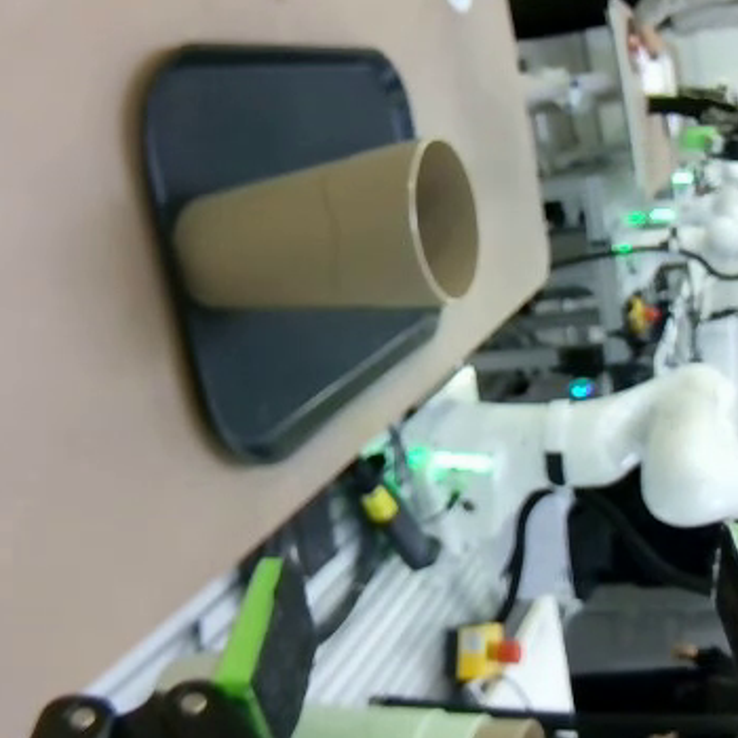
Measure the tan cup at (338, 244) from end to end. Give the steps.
True size ~ 16.8 cm
Edges: (186, 283), (476, 210)
Apparent size = sqrt((476 - 186)**2 + (283 - 210)**2) = 299 px
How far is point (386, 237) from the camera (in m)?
0.35
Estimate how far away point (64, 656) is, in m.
0.31
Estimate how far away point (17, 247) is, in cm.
32.1
